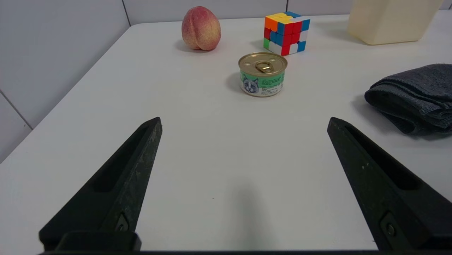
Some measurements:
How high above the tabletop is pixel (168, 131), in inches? 0.0
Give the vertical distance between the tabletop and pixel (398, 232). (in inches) 3.9
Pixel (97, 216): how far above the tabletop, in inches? 4.5
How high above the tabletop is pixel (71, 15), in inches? 3.1
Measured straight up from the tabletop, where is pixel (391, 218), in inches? 3.9
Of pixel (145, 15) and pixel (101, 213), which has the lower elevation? pixel (145, 15)
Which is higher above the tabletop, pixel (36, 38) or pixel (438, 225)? pixel (438, 225)
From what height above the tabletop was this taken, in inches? 6.9
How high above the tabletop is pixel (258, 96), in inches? 0.0
